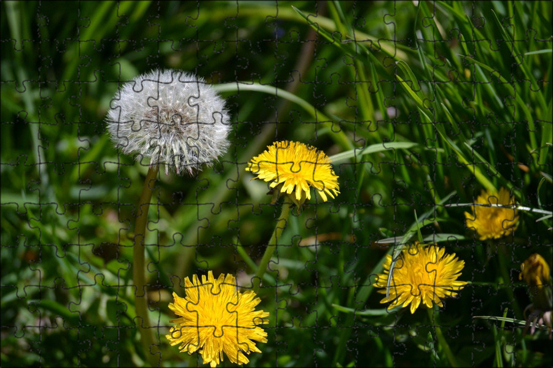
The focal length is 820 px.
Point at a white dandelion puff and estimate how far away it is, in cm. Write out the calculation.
Location: (170, 119)
Edges: (111, 106), (227, 134)
Size in the image = √((227 - 111)² + (134 - 106)²) = 119 px
Real size ≈ 4.6 cm
Depth = focal length · real size / size in the image = 820 · 4.6 / 119 = 31.7 cm
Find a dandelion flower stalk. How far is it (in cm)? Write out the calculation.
Location: (291, 183)
Edges: (255, 291), (305, 144)
Size in the image = √((305 - 255)² + (291 - 144)²) = 155 px
Real size ≈ 5.8 cm
Depth = focal length · real size / size in the image = 820 · 5.8 / 155 = 30.7 cm
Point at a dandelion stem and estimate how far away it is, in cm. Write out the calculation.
Location: (271, 246)
Edges: (254, 291), (288, 204)
Size in the image = √((288 - 254)² + (291 - 204)²) = 93 px
Real size ≈ 3.5 cm
Depth = focal length · real size / size in the image = 820 · 3.5 / 93 = 30.9 cm
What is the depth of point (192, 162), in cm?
31.3
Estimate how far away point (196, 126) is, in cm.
31.3
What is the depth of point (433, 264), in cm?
31.4
